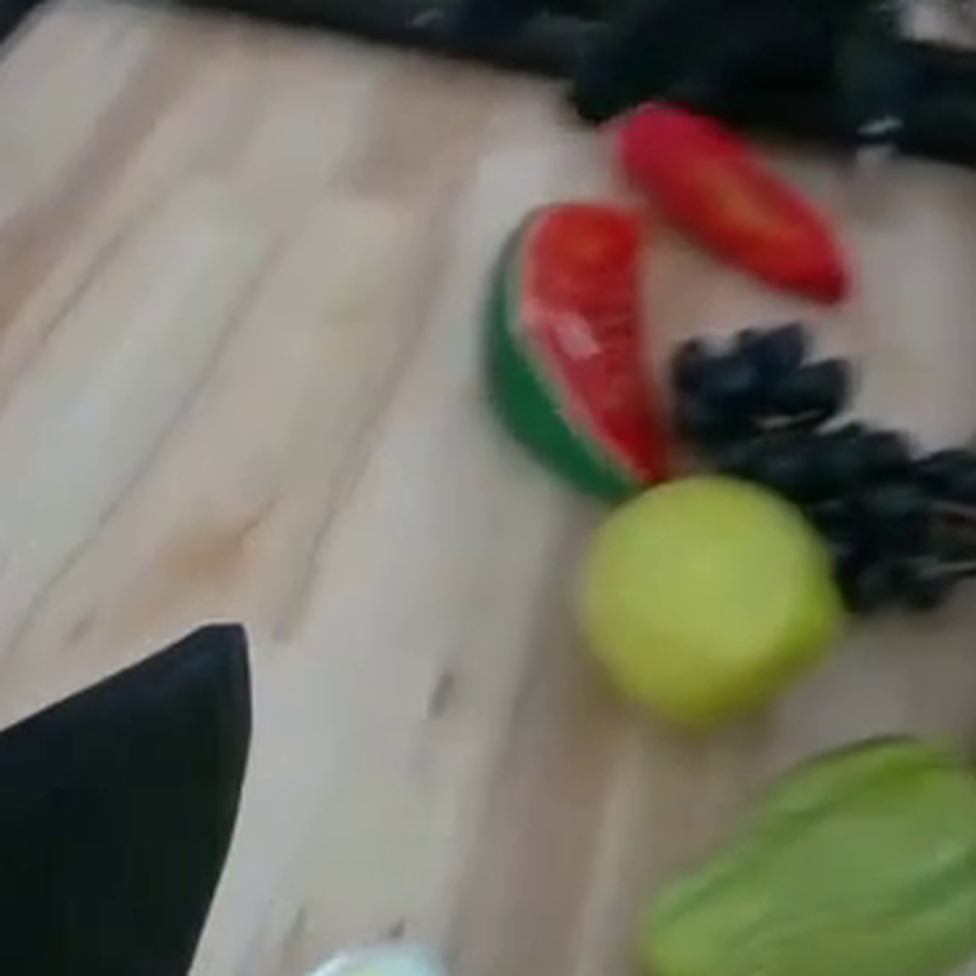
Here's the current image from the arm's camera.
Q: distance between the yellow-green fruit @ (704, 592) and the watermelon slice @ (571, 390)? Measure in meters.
~0.104 m
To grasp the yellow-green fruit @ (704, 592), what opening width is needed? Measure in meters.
~0.073 m
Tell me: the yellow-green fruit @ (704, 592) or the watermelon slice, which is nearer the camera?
the yellow-green fruit
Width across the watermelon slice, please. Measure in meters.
~0.060 m
